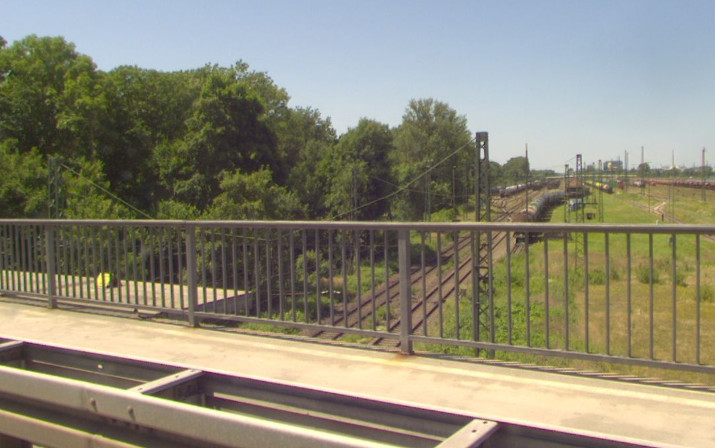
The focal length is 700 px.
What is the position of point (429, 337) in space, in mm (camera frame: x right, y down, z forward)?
(4474, 6725, 43227)

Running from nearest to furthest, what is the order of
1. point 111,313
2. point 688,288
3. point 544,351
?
point 111,313 → point 544,351 → point 688,288

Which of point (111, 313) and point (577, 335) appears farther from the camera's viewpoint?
point (577, 335)

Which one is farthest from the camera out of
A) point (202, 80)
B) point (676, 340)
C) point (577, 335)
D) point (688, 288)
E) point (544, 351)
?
point (202, 80)

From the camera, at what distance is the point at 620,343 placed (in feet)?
133

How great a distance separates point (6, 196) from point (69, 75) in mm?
17711

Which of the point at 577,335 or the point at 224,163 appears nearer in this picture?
the point at 577,335

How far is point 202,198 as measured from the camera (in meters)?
67.6

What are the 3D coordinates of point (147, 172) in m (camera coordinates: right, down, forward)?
(-21.12, -4.98, 69.93)

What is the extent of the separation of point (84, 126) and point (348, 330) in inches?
1462

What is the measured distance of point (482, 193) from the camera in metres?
23.9

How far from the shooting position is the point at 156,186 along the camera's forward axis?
6932 centimetres

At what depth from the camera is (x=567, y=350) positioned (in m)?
35.0

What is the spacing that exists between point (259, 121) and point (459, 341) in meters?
40.4

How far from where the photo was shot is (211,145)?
224ft

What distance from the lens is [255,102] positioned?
73.7 metres

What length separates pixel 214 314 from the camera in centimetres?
651

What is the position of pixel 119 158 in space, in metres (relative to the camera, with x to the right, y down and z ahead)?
(-25.18, -6.69, 73.61)

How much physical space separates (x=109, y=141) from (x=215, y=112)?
16.8m

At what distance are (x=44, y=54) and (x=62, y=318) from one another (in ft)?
213

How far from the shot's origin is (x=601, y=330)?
44.0 metres

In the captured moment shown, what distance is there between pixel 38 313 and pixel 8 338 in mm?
1149

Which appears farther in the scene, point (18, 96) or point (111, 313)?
point (18, 96)
